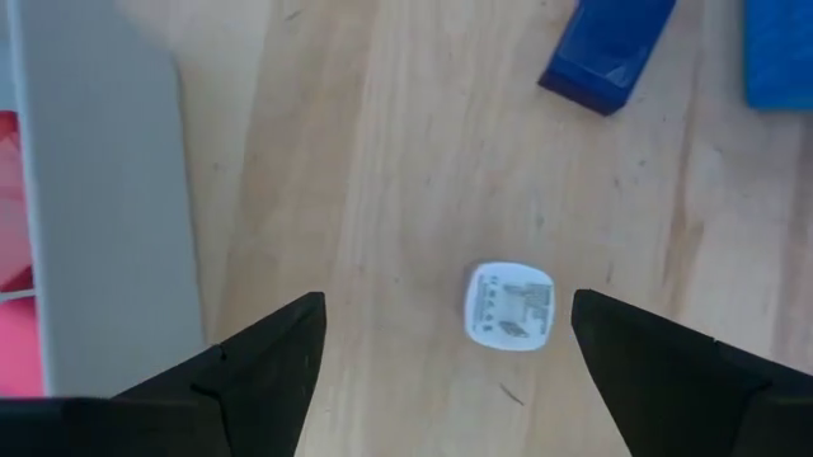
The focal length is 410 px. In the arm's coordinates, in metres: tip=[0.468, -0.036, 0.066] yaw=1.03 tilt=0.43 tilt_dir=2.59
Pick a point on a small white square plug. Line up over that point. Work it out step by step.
Small white square plug: pixel (511, 305)
Spot straight below the gripper: (433, 289)
Error right in the picture ~ 0.024 m
Error up in the picture ~ -0.003 m
Picture right, in the arm's axes = (cos(yaw), sin(yaw)) = (cos(1.03), sin(1.03)) = (0.515, 0.857)
Picture up, in the arm's axes = (-sin(yaw), cos(yaw)) = (-0.857, 0.515)
Move = error right * picture right + error up * picture up = 0.024 * (0.515, 0.857) + (-0.003) * (-0.857, 0.515) = (0.015, 0.019) m
Target = tip + move = (0.468, -0.036) + (0.015, 0.019) = (0.483, -0.017) m
Length of the move = sqrt(0.015**2 + 0.019**2) = 0.024 m
Lined up to begin with (within 0.02 m)? 0.024 >= 0.02, so no
